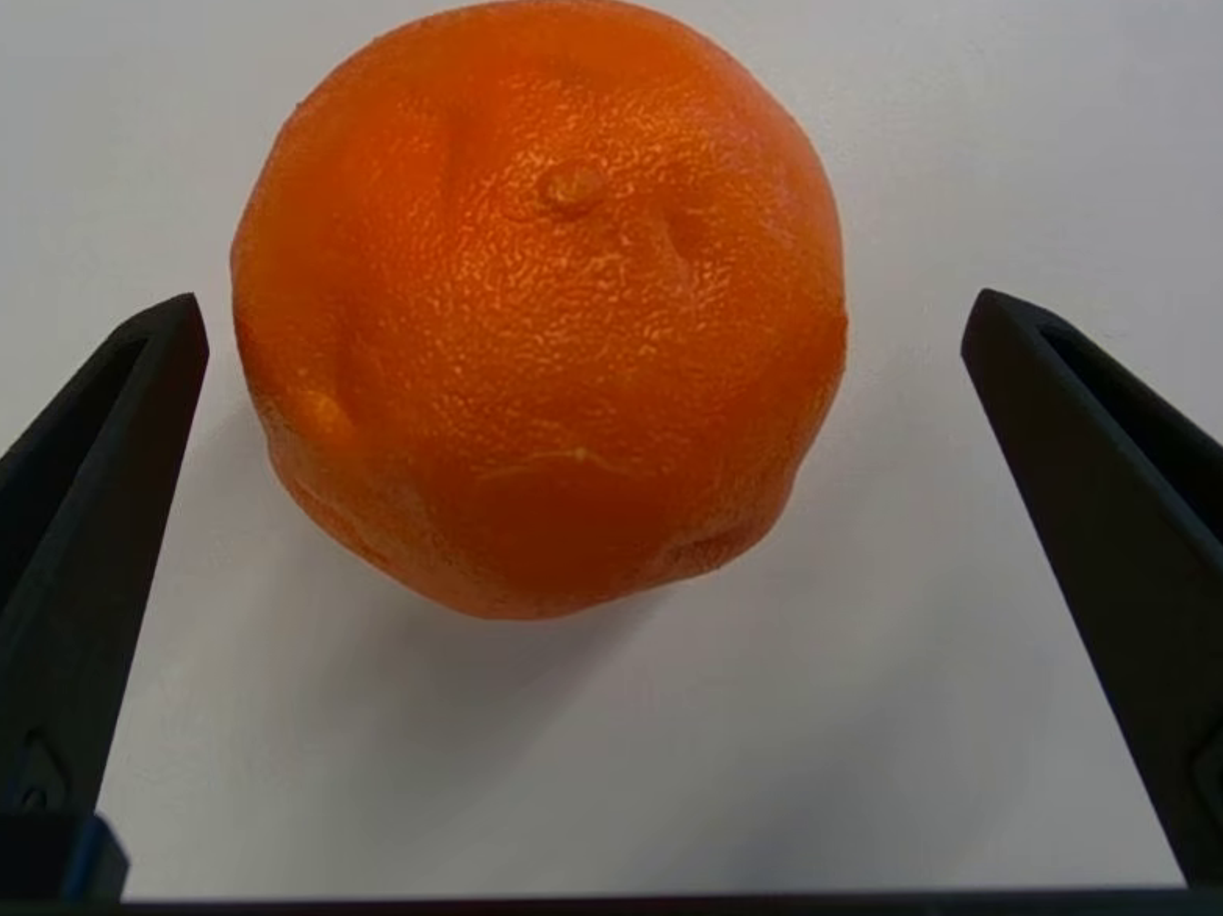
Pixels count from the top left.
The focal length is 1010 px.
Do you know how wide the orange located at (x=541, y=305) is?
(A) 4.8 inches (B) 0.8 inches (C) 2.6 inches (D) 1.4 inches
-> (C) 2.6 inches
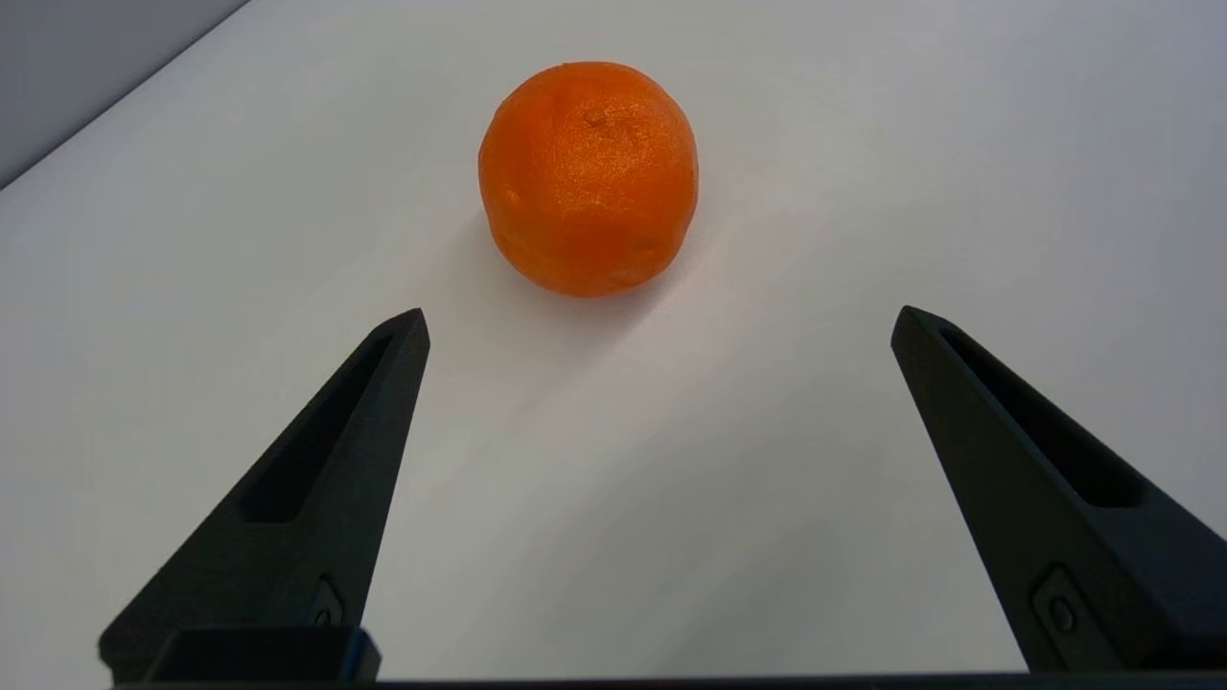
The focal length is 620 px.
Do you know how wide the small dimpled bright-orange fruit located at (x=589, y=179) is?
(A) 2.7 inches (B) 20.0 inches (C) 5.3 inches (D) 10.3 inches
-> (A) 2.7 inches
